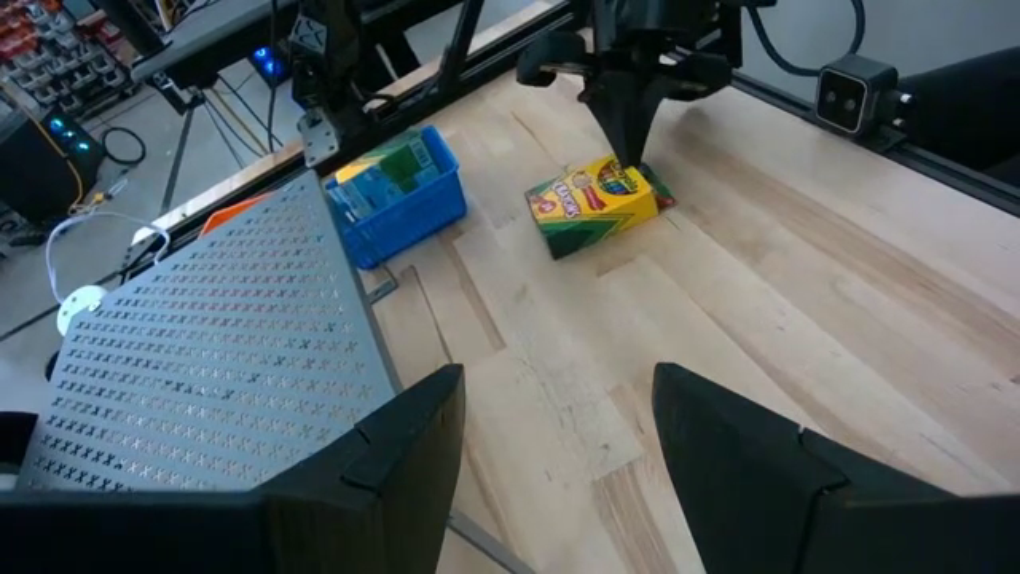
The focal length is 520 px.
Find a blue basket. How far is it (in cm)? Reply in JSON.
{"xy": [431, 208], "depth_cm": 50.5}
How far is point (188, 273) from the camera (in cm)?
37.2
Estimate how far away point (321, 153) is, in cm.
70.0
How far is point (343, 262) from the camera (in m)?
0.307
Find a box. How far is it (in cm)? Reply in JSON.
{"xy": [590, 204], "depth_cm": 43.3}
